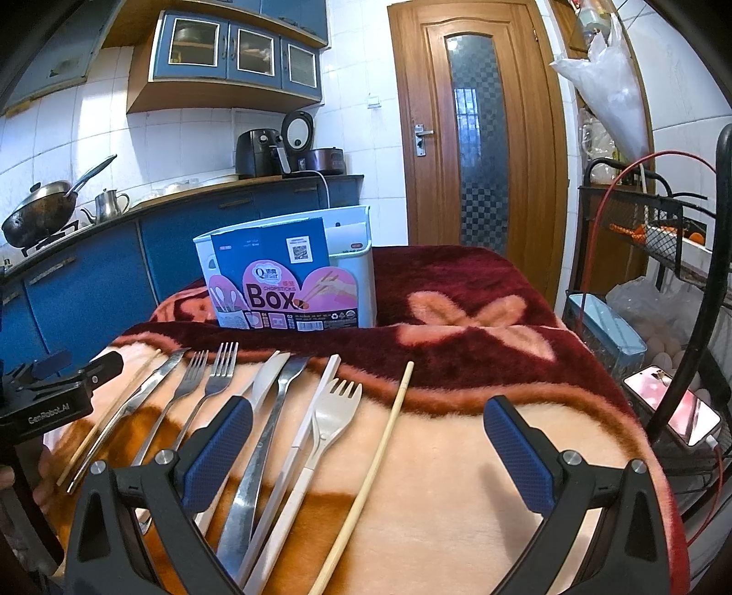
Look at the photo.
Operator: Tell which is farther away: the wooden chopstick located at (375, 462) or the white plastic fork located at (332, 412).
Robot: the white plastic fork
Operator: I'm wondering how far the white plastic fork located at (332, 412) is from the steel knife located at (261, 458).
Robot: roughly 5.3 cm
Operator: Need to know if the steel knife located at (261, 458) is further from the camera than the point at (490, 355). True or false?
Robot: false
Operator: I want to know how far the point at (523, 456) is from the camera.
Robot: roughly 7.2 cm
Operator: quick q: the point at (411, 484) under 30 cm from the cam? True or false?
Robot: true
